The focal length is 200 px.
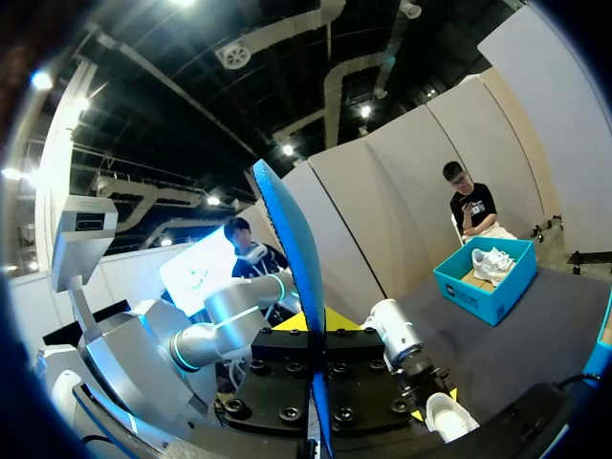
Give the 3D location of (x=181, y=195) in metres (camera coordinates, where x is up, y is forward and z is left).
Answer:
(1.115, 4.610, 3.865)

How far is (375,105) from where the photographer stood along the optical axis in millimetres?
4751

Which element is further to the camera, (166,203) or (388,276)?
(166,203)

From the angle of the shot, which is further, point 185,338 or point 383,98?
point 383,98

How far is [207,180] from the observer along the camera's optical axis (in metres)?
5.14

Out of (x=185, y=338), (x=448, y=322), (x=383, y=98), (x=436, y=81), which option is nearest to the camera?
(x=185, y=338)

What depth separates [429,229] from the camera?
6.127 ft

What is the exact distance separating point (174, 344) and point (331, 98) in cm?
545.0

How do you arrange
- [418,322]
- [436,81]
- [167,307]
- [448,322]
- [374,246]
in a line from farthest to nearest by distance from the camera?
[436,81], [374,246], [418,322], [448,322], [167,307]

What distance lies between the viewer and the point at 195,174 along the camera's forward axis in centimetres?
459.4

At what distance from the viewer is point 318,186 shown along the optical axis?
1.73 metres

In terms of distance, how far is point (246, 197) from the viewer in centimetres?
635.1

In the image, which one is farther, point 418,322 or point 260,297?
point 418,322

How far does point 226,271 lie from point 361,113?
545.4cm

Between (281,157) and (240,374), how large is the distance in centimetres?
568.8

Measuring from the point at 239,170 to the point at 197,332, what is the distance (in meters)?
6.03

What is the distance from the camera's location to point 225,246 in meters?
1.90

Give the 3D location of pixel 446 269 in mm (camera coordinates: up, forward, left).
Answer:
(-152, 766, -569)

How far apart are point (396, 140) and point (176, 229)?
571.9 centimetres

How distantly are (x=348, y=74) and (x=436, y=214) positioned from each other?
13.504ft

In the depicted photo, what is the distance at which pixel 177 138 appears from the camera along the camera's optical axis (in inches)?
125.83

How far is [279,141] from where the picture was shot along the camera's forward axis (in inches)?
201.90

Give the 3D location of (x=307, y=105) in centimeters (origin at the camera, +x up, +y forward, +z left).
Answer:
(338.4, 447.2, 30.6)
